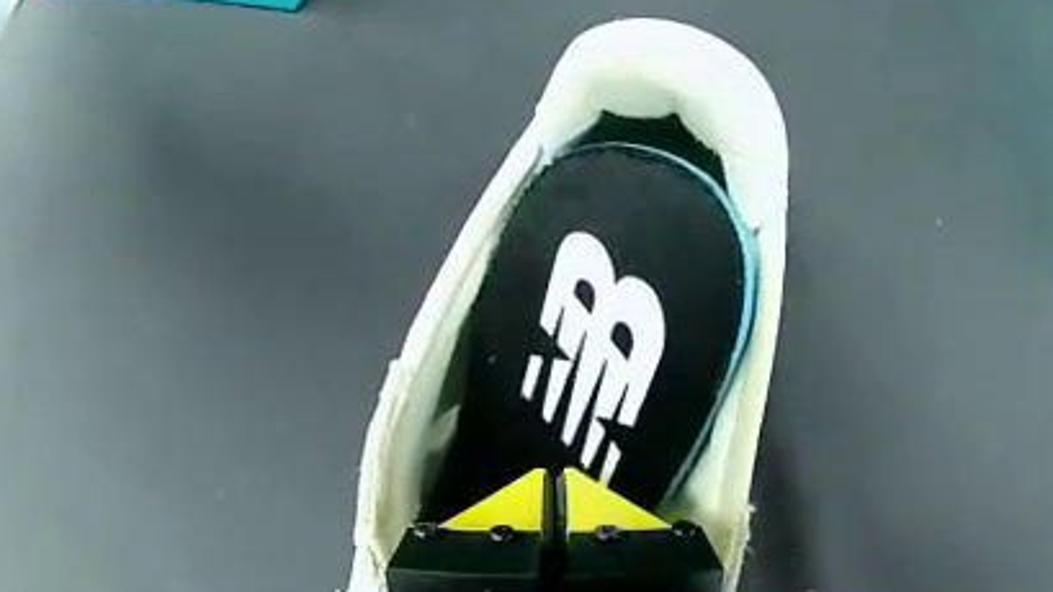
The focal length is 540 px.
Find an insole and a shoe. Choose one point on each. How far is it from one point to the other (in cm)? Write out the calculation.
Insole: pixel (611, 310), depth ≈ 10.8 cm
Shoe: pixel (621, 238), depth ≈ 10.5 cm
Gap across the image ≈ 1.4 cm
Depth gap = 10.8 - 10.5 = 0.3 cm
Straight-line distance = √(gap across the image² + depth gap²) = √(1.4² + 0.3²) = 1.4 cm
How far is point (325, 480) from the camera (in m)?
0.192
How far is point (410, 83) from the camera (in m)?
0.215
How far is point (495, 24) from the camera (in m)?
0.216
